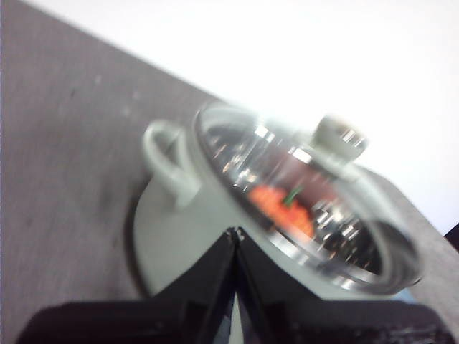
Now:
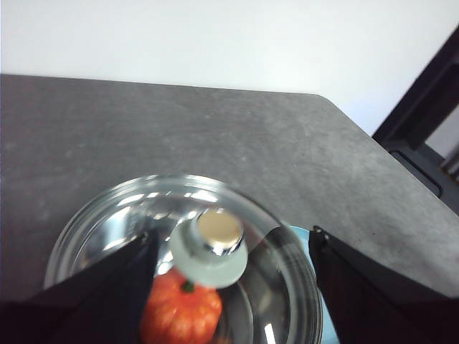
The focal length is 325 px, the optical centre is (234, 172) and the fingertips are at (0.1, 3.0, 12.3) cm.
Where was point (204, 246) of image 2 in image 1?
[336, 131]
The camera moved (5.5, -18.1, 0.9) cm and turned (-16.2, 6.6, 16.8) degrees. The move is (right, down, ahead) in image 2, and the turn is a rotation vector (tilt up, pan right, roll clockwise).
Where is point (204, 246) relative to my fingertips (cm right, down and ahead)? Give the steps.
Same point in image 1: (336, 131)
Lens distortion: small
With the camera's turn undone = (336, 131) rotated by (16.2, -6.6, -16.8) degrees = (273, 10)
Shift in y = 10 - 246 = -236 px
Pixels from centre = 10 - 172 = -162 px
Depth = (focal length * move down - pixels from centre * move ahead) / shift = (325 * (-18.1) - (-162) * 0.9) / (-236) = (-5882.5 - (-145.8)) / (-236) = -5736.7 / (-236) = 24.3 cm
Right of the camera = (x - centre x) * depth / focal length = (204 - 234) * 24.3 / 325 = -2.2 cm
Down from the camera = (y - centre y) * depth / focal length = (246 - 172) * 24.3 / 325 = 5.5 cm
From the fingertips = (right, down, depth) - fingertips = (-2.2, 5.5, 24.3) - (0.1, 3.0, 12.3) = (-2.3, 2.5, 12.0) cm
If I closed now, would that point be between the fingertips? no
